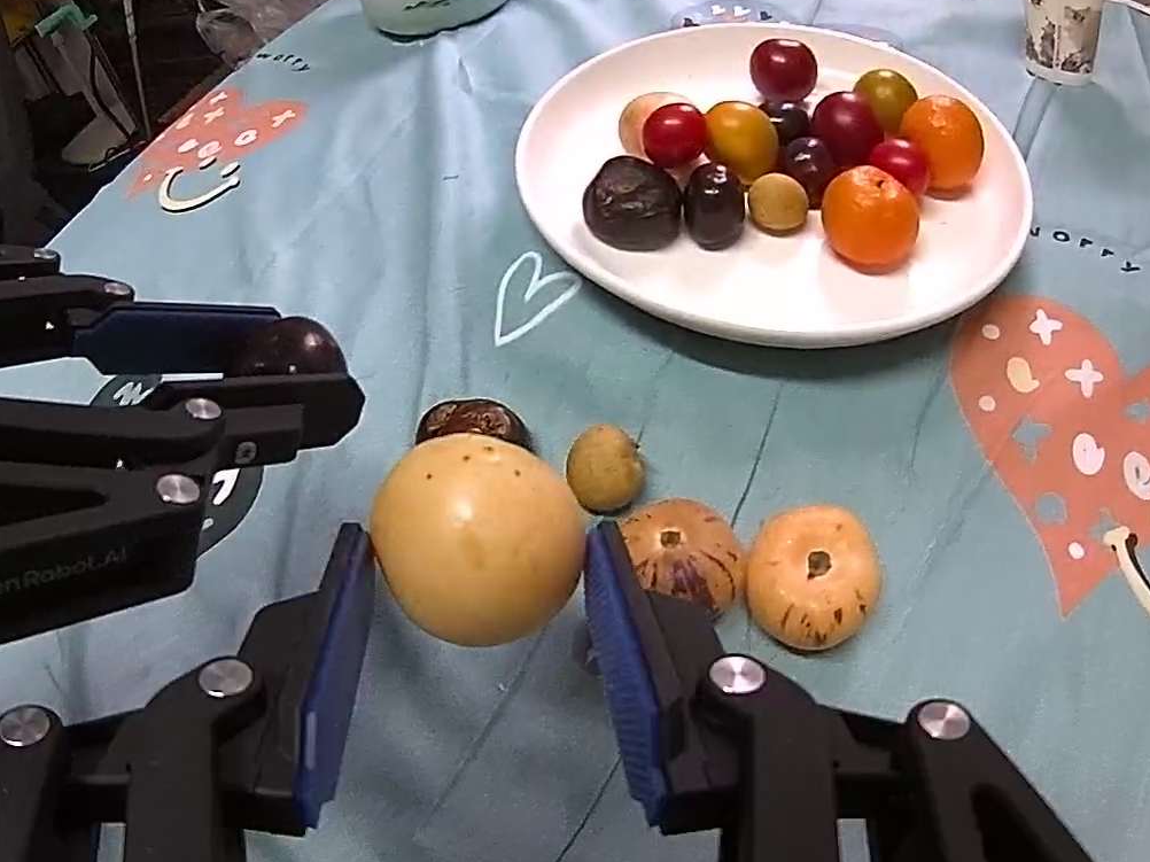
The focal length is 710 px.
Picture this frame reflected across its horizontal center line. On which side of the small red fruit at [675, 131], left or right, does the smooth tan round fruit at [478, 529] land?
left
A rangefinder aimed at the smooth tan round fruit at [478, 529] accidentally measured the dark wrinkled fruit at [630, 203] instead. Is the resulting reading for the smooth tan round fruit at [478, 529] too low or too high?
too high
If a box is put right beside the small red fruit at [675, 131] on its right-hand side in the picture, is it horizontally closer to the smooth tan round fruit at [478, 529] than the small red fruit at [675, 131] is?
no
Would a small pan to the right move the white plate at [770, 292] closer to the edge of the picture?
no
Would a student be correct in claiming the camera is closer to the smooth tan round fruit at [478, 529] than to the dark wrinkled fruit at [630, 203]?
yes
